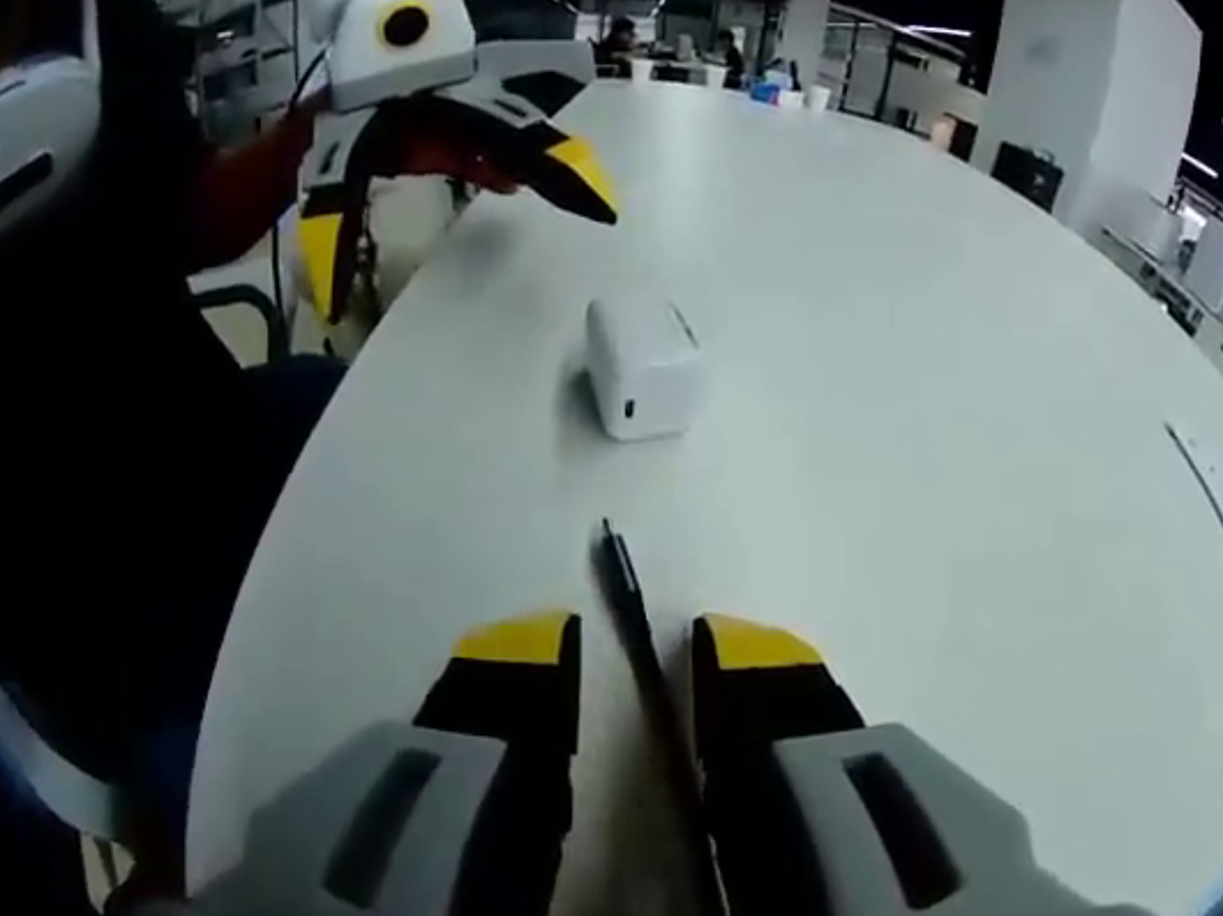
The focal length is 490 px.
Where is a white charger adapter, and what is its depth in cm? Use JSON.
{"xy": [647, 374], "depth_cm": 15.7}
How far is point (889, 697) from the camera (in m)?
0.109
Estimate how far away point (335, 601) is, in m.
0.119
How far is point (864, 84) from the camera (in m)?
5.074
